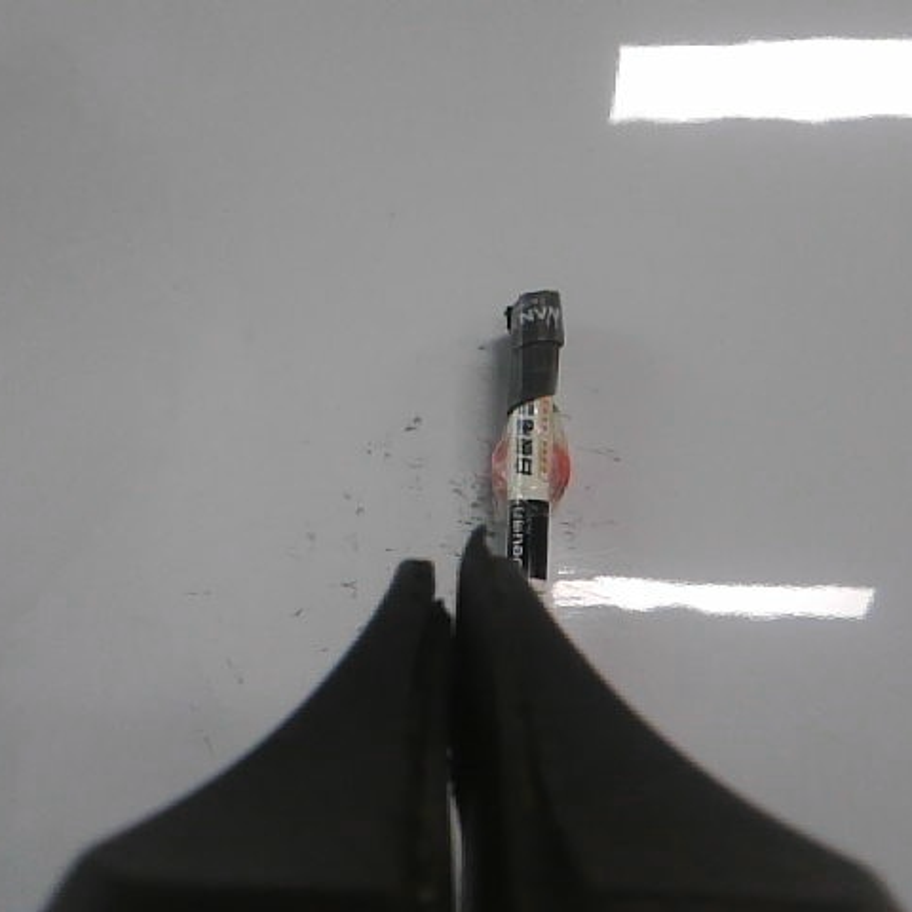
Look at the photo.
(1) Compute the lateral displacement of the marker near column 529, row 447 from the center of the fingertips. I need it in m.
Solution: Right 0.027 metres.
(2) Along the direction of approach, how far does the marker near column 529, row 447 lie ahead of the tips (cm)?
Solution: 21.4 centimetres.
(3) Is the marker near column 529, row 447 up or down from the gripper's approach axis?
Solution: Down.
